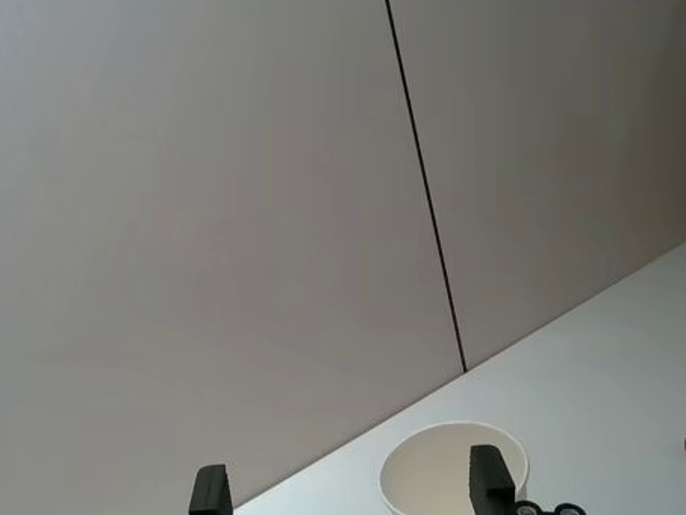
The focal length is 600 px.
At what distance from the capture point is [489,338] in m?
0.651

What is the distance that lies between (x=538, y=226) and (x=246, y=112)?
0.357 metres

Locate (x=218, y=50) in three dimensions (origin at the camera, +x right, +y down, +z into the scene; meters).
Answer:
(-0.094, -0.155, 0.451)

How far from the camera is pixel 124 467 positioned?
0.464 m

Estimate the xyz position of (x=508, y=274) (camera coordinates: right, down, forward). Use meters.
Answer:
(0.178, 0.019, 0.651)

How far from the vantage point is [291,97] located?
0.487m

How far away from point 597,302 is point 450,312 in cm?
20.4

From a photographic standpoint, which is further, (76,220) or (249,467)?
(249,467)

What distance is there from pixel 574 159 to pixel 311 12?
1.154 feet

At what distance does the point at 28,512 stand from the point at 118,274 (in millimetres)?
191

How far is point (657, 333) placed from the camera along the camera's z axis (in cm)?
62.0

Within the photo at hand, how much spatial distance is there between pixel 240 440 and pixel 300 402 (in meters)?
0.064

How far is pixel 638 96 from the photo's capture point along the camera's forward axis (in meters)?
0.710

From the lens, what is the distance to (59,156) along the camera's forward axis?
1.330 ft

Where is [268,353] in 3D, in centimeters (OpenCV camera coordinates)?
(-6.5, 8.4, 51.6)

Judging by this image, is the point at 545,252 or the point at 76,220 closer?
the point at 76,220

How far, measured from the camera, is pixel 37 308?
0.413 meters

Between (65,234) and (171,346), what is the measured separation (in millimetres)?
119

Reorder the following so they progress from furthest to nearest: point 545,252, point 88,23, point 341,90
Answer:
point 545,252, point 341,90, point 88,23

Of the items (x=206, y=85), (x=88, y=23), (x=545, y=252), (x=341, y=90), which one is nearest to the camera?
(x=88, y=23)

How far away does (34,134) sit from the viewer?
0.395m

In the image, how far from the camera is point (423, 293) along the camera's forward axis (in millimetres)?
593

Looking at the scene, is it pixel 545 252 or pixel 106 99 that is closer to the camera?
pixel 106 99
